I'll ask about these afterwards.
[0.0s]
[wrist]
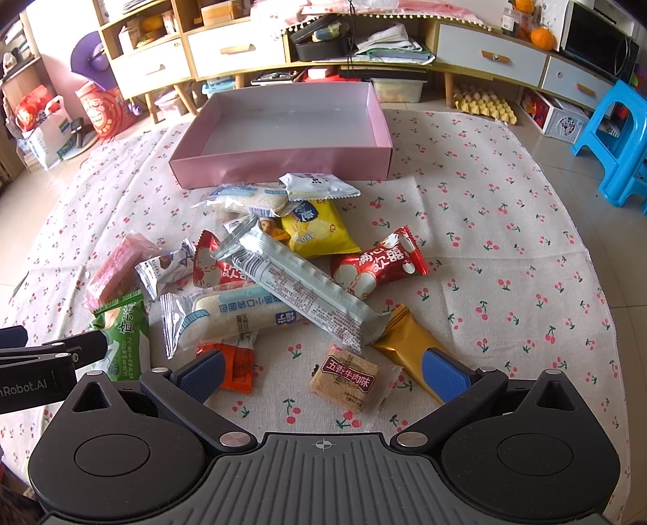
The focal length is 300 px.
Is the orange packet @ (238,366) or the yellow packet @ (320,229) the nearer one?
orange packet

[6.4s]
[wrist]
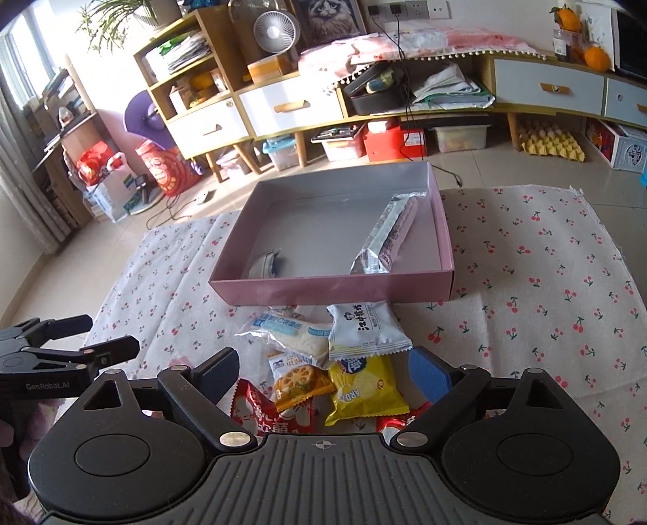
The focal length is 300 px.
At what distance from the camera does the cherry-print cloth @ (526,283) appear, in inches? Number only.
10.3

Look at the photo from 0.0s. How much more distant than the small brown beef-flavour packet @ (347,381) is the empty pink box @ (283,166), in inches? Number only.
4.7

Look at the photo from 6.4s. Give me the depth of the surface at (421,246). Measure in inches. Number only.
13.1

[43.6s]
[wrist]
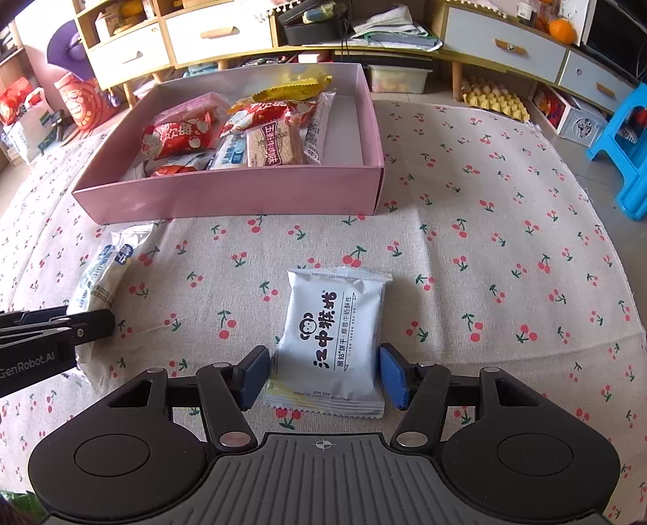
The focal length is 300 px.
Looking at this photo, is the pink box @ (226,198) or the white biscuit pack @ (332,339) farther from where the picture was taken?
pink box

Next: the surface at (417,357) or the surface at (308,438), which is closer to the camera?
surface at (308,438)

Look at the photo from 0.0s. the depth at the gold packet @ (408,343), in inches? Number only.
8.6

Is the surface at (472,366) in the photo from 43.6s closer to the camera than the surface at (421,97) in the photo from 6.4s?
Yes

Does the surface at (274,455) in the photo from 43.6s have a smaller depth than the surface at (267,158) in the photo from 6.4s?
Yes

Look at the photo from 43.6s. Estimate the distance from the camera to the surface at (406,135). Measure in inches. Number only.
10.2

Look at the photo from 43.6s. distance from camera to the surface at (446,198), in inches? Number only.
8.6

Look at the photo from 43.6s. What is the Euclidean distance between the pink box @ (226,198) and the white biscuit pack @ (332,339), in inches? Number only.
5.0

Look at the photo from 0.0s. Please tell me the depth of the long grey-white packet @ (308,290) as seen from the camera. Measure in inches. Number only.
8.4

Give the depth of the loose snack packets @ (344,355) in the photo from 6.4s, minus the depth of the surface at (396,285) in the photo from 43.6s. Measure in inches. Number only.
1.6

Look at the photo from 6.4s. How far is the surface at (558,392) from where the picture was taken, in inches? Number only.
2.6

